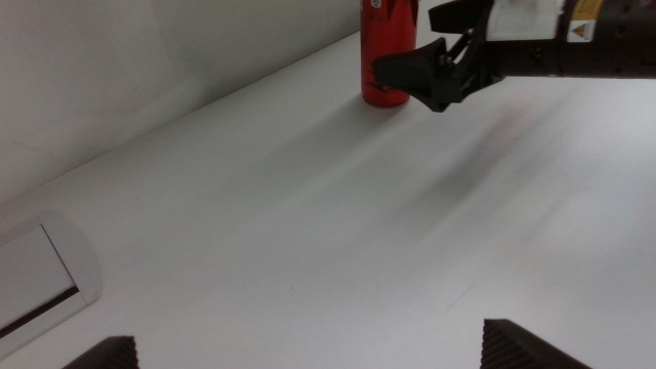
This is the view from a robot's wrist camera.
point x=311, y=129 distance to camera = 17.7 inches
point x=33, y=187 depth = 17.4 inches
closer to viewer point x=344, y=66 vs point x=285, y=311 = Point x=285, y=311
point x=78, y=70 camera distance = 16.2 inches
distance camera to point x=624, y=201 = 14.7 inches
